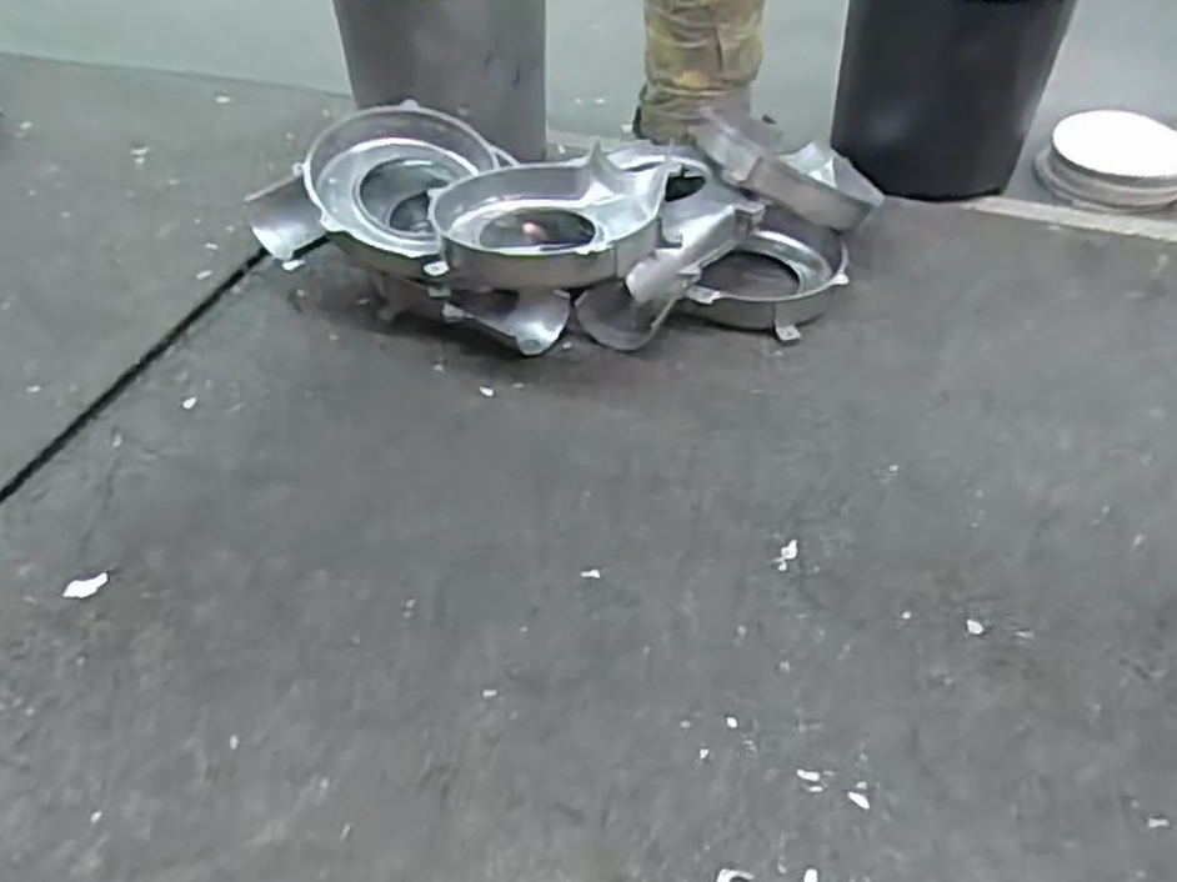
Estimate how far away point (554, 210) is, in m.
0.651
